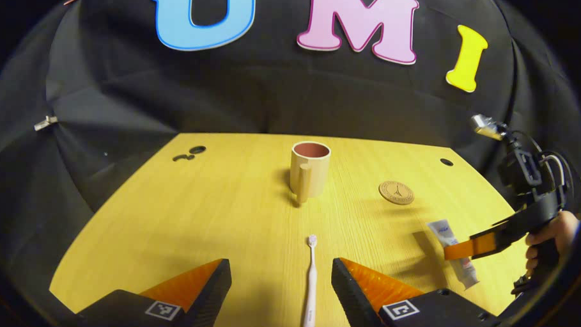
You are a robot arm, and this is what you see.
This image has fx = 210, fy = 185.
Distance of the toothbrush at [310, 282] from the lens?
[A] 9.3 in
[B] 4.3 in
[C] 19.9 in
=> [A] 9.3 in
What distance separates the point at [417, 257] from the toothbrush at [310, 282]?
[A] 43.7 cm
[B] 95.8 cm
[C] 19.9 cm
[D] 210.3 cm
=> [C] 19.9 cm
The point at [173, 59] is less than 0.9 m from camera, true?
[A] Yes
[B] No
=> [A] Yes
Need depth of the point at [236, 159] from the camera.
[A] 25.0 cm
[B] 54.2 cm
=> [B] 54.2 cm
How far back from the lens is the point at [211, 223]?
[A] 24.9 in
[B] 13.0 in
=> [B] 13.0 in
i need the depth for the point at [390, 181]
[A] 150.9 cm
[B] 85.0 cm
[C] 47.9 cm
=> [C] 47.9 cm
